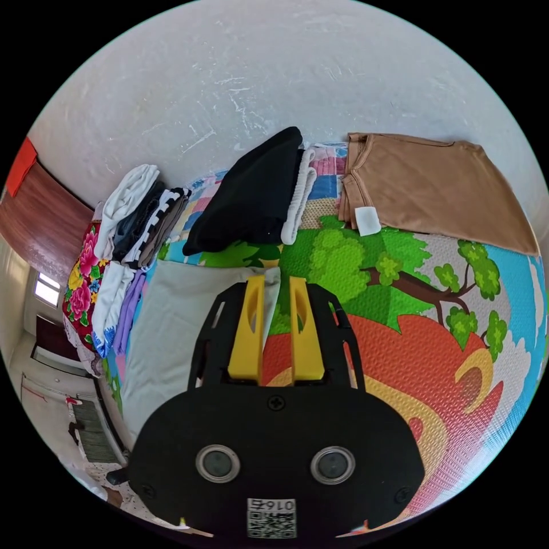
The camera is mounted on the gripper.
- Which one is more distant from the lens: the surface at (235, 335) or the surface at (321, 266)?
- the surface at (321, 266)
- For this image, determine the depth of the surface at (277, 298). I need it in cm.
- 26.0 cm
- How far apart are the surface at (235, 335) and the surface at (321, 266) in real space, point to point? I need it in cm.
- 20.4 cm
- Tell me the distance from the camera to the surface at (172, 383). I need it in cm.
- 26.3 cm
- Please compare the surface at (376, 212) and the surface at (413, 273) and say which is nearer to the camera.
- the surface at (413, 273)
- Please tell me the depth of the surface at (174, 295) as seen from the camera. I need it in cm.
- 36.2 cm
